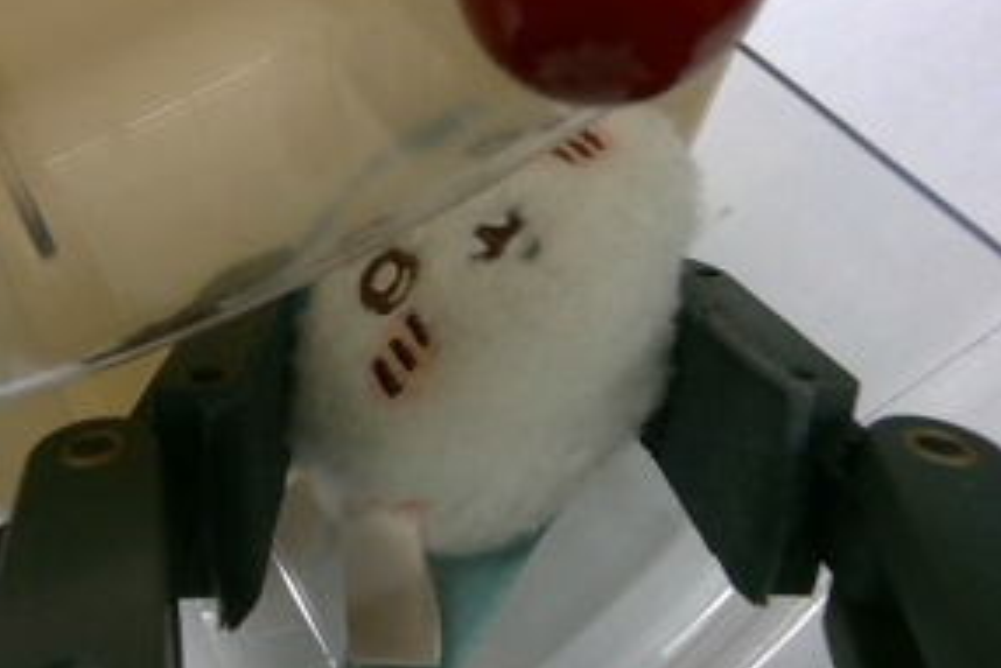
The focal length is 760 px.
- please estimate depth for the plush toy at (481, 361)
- 7.3 centimetres
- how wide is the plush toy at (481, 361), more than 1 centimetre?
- Yes
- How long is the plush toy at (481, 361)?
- 4.5 centimetres
